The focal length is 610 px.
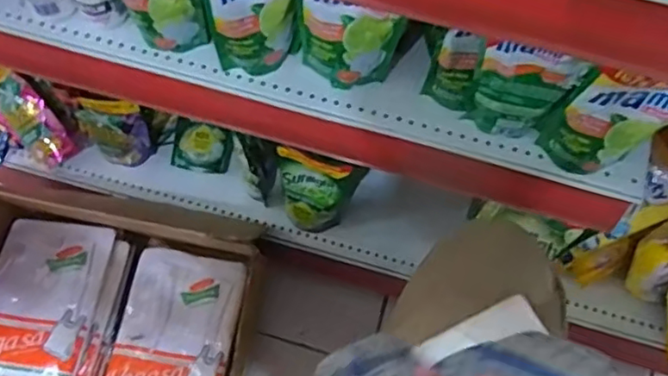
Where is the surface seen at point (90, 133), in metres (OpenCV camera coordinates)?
(-0.343, -0.077, 0.845)

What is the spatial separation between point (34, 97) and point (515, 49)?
644mm

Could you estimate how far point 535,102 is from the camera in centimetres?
54.9

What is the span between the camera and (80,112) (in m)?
0.794

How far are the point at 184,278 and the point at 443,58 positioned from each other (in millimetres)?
471

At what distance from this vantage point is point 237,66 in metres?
0.602

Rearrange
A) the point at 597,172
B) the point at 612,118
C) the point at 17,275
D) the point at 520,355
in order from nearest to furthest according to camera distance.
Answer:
1. the point at 520,355
2. the point at 612,118
3. the point at 597,172
4. the point at 17,275

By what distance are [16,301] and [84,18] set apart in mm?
403

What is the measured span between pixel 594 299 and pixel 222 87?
1.892ft

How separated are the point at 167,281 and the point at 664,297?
2.138ft

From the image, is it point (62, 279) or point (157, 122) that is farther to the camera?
point (157, 122)

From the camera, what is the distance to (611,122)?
1.742 ft

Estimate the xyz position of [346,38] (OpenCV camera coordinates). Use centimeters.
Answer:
(1.1, -13.3, 55.5)

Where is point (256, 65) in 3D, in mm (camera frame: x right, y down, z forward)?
(-76, -119, 602)

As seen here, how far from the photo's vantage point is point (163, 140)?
0.888m

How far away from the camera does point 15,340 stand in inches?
29.57

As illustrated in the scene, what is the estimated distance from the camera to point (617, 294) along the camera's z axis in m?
0.838

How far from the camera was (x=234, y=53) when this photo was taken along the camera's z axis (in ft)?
1.900

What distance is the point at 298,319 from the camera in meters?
0.858

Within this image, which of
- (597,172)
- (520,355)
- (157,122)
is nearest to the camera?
(520,355)

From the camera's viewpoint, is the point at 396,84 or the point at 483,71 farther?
the point at 396,84

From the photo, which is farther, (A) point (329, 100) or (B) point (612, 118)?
(A) point (329, 100)

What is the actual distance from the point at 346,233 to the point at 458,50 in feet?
1.223
